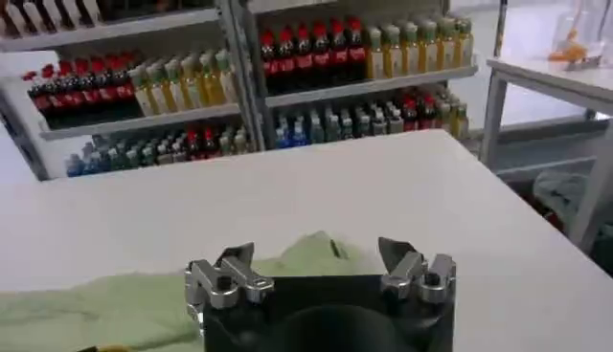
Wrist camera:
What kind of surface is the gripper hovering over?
It is over a plain white tabletop.
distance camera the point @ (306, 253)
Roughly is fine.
Roughly 0.4 m.
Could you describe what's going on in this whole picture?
A dark gripper with metallic fingers reaches over a white table, where a pale green cloth lies crumpled. Behind the table, shelves hold rows of bottles with dark, yellow and clear contents. Another table stands off to the right.
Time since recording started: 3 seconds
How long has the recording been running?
The recording has been running for 3 seconds.
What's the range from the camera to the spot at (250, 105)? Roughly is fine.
Roughly 1.3 m.
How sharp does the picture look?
Somewhat soft and grainy
